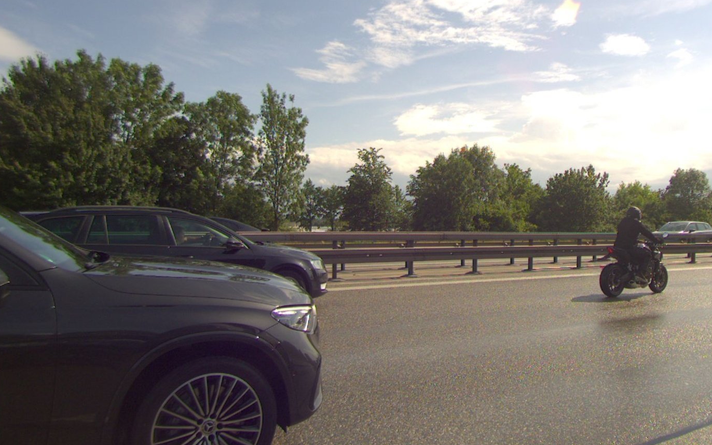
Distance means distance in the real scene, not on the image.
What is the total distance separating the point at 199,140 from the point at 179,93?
4.91 meters

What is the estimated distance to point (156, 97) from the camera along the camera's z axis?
33.9 m

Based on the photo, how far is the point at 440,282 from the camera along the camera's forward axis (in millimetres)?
10537

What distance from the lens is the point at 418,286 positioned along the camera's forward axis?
32.6 feet

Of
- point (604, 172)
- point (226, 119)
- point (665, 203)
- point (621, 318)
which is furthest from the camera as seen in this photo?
point (665, 203)

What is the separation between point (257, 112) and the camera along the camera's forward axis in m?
38.1

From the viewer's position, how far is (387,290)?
30.9 ft

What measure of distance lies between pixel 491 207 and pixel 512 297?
3902 centimetres

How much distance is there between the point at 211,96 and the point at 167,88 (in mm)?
3269

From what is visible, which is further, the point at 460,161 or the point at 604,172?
the point at 604,172

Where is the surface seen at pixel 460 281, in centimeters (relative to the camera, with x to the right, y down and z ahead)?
(222, 120, 1066)

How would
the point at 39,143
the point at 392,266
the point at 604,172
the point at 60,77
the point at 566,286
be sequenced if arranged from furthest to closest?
the point at 604,172, the point at 60,77, the point at 39,143, the point at 392,266, the point at 566,286

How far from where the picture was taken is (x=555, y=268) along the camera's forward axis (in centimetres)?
1356

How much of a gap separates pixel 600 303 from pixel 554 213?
144 ft

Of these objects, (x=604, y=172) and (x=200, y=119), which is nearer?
(x=200, y=119)

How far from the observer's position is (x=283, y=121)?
3664cm

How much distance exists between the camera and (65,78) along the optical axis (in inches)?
1288

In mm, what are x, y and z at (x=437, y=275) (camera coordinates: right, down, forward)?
(1871, 1182, 11600)

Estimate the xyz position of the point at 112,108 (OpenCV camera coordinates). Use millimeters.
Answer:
(-15601, -7049, 34244)

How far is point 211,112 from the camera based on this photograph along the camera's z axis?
4044cm

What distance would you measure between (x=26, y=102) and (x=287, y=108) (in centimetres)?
1588

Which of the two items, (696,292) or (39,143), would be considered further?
(39,143)

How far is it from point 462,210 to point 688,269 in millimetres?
30052
